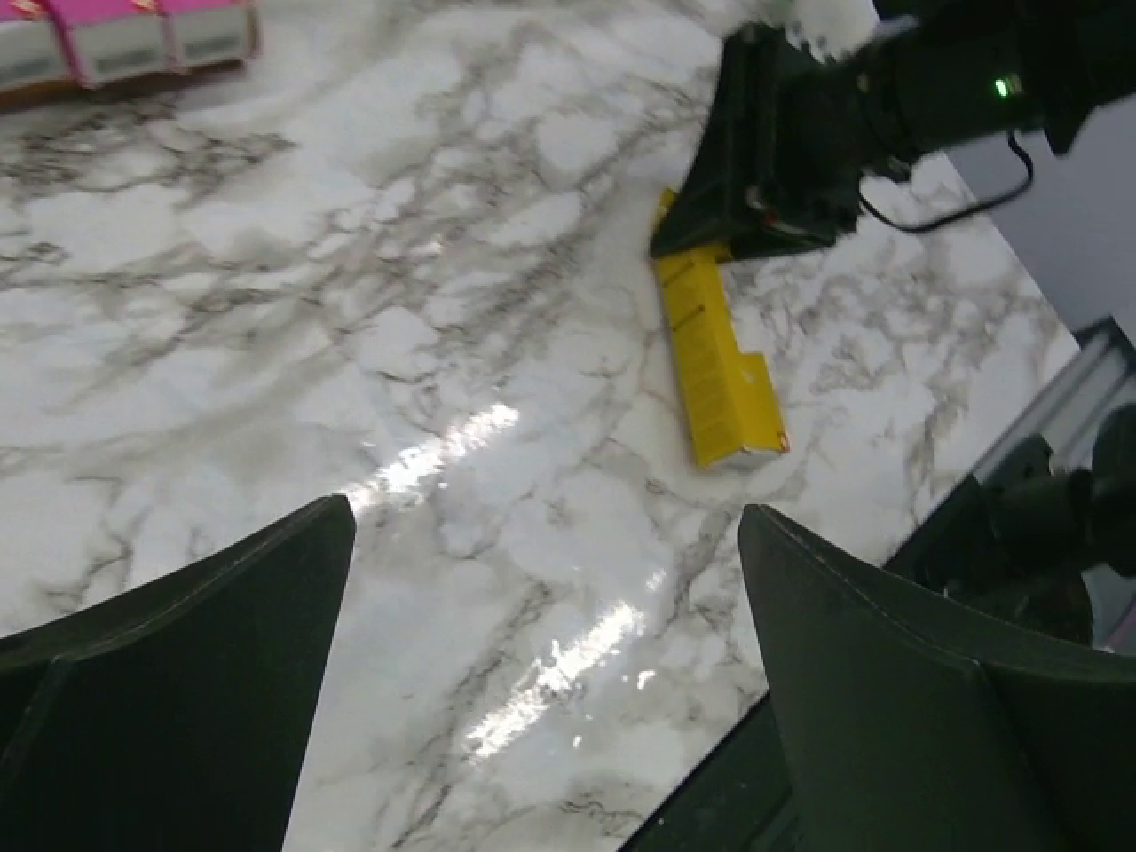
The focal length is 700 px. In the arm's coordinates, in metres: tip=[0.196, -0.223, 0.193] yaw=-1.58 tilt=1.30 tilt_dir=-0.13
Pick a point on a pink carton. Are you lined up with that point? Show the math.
Pink carton: pixel (32, 57)
Where the gripper would land if lowered straight down: (389, 626)
Error right in the picture ~ -0.171 m
Error up in the picture ~ 0.204 m
Picture right, in the arm's axes = (cos(yaw), sin(yaw)) = (cos(-1.58), sin(-1.58)) = (-0.009, -1.000)
Picture up, in the arm's axes = (-sin(yaw), cos(yaw)) = (1.000, -0.009)
Move = error right * picture right + error up * picture up = -0.171 * (-0.009, -1.000) + 0.204 * (1.000, -0.009) = (0.206, 0.169) m
New position = tip + move = (0.196, -0.223) + (0.206, 0.169) = (0.402, -0.054) m
Distance to move = sqrt(0.206**2 + 0.169**2) = 0.266 m
Lined up (within 0.02 m)? 0.266 >= 0.02, so no
